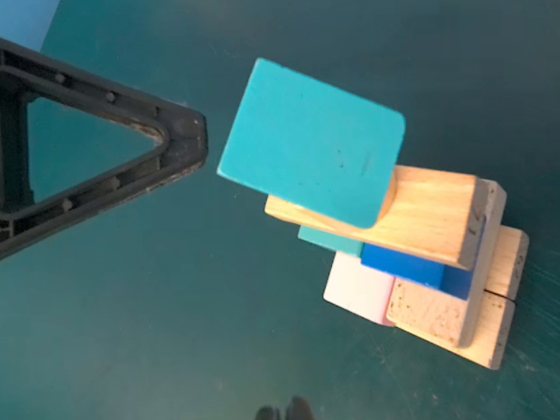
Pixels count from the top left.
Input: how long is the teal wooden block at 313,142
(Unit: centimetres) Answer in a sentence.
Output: At full length, the teal wooden block at 313,142 measures close to 4.2 cm.
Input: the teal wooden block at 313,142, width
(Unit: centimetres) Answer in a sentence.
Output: From the image, the width of the teal wooden block at 313,142 is estimated at 2.9 cm.
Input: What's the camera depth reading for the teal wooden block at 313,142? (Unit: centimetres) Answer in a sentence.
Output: From where the picture was taken, the teal wooden block at 313,142 is about 11.3 cm away.
